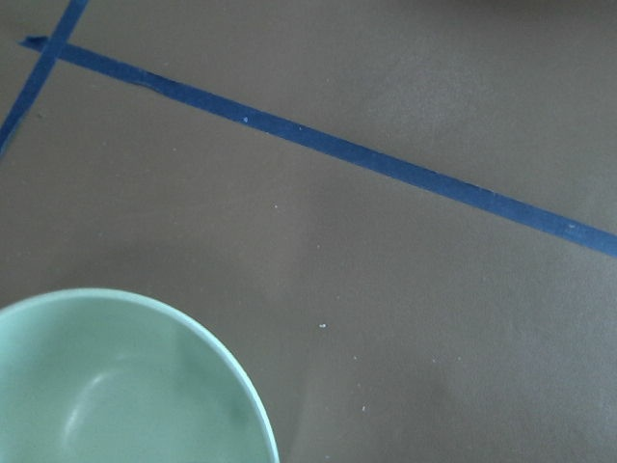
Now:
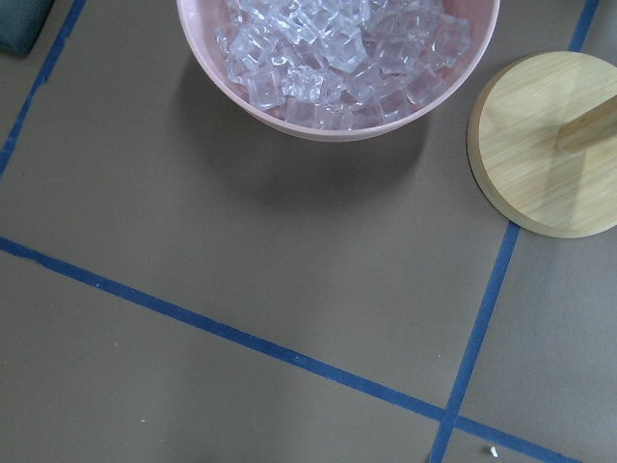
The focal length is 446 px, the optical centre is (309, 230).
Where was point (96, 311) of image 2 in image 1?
[244, 157]
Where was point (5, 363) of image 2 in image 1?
[100, 235]
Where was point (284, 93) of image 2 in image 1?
out of view
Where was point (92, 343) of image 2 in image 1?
[237, 206]
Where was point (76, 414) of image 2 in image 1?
[213, 315]
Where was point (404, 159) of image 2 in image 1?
out of view
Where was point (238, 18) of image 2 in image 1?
out of view
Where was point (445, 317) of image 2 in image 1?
out of view
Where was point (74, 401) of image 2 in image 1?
[210, 295]
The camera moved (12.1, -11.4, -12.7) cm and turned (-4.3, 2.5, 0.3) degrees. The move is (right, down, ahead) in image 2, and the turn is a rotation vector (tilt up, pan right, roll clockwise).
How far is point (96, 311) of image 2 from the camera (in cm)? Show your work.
Same point in image 1: (244, 157)
Lens distortion: small
Without the rotation = (244, 157) rotated by (4.3, -2.5, -0.3) degrees = (222, 122)
Parallax in y = 122 - 311 = -189 px
Pixels from centre = 122 - 230 = -108 px
Depth = (focal length * move down - pixels from centre * move ahead) / parallax = (446 * (-11.4) - (-108) * (-12.7)) / (-189) = (-5084.4 - 1371.6) / (-189) = -6456 / (-189) = 34.2 cm
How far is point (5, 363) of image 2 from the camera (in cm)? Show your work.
Same point in image 1: (100, 235)
Lens distortion: small
Without the rotation = (100, 235) rotated by (4.3, -2.5, -0.3) degrees = (75, 202)
Parallax in y = 202 - 363 = -161 px
Pixels from centre = 202 - 230 = -28 px
Depth = (focal length * move down - pixels from centre * move ahead) / parallax = (446 * (-11.4) - (-28) * (-12.7)) / (-161) = (-5084.4 - 355.6) / (-161) = -5440 / (-161) = 33.8 cm
